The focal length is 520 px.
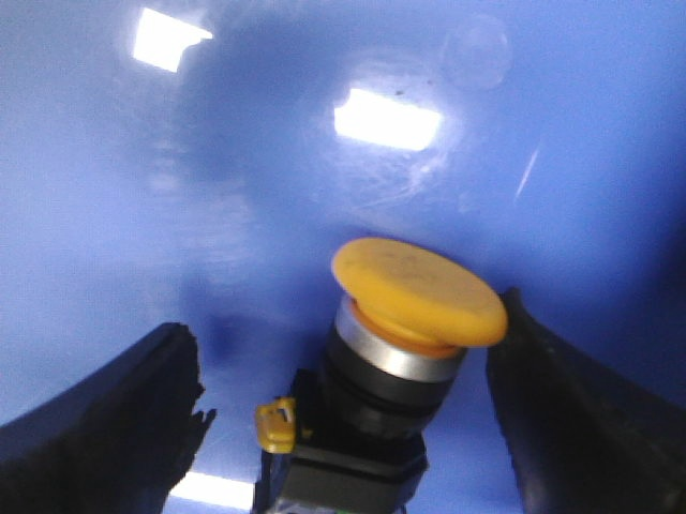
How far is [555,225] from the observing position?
126mm

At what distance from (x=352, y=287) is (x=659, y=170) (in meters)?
0.078

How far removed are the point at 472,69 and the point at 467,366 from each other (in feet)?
0.238

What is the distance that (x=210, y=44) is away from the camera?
109 millimetres

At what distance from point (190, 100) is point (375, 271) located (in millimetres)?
53

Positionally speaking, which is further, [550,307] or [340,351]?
[550,307]

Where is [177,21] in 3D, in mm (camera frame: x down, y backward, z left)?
(-43, -108, 34)

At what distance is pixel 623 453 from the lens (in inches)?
2.91

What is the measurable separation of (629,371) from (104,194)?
0.136 metres

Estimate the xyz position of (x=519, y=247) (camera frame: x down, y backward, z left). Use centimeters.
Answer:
(0.4, -12.7, -4.2)

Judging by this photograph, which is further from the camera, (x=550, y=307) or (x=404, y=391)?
(x=550, y=307)

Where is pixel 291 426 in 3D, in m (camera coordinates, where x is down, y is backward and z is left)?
(0.040, -0.108, 0.011)

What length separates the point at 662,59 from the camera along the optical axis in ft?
0.387

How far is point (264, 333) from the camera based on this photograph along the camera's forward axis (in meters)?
0.128

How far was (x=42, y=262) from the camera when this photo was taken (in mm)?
119

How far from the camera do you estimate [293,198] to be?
0.392 ft

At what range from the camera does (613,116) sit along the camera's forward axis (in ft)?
0.394

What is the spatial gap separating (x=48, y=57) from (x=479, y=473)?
0.145 metres

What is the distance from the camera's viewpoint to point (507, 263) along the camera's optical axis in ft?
0.419

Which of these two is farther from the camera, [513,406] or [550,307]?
[550,307]

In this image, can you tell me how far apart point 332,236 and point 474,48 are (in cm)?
5.2
